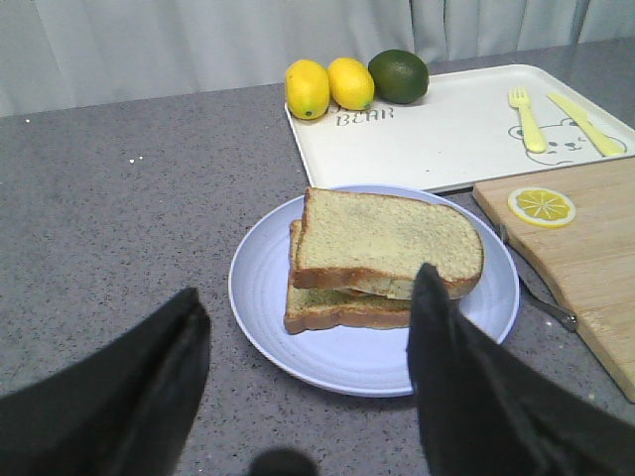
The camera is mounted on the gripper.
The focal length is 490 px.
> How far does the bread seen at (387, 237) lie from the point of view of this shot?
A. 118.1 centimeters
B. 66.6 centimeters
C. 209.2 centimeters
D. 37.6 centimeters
D.
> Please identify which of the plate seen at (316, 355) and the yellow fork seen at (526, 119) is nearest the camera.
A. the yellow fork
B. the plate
B.
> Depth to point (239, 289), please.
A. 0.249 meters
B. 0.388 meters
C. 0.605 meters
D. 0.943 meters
B.
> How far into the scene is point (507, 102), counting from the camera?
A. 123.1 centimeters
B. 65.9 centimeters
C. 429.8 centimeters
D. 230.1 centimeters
B.
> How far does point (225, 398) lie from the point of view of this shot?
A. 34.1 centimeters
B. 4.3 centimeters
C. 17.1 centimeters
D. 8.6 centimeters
A.
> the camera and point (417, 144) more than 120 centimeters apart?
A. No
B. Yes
A.
